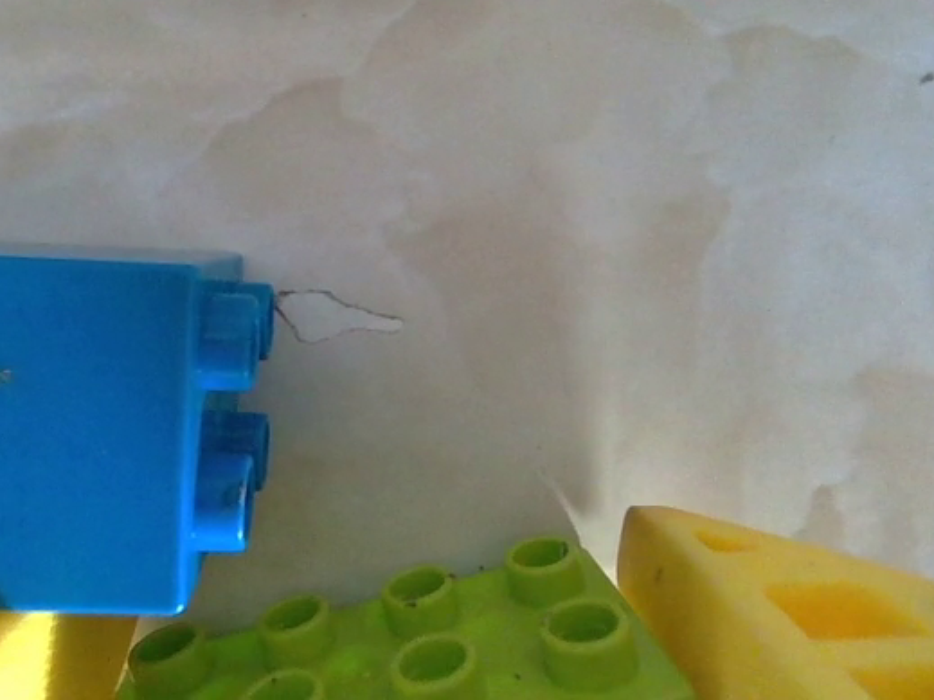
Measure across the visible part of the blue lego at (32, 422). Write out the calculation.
Real span ≈ 3.2 cm
Edge pixels: (27, 609), (37, 251)
Span in the image = √((37 - 27)² + (609 - 251)²) = 358 px
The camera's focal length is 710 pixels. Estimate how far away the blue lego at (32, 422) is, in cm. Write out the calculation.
Distance = focal length × real span / span in the image = 710 × 3.2 / 358 = 6.3 cm
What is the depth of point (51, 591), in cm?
6.2
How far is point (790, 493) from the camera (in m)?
0.10
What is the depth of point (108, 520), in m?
0.06
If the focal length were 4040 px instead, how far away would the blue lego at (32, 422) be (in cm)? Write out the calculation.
Distance = focal length × real span / span in the image = 4040 × 3.2 / 358 = 36.1 cm
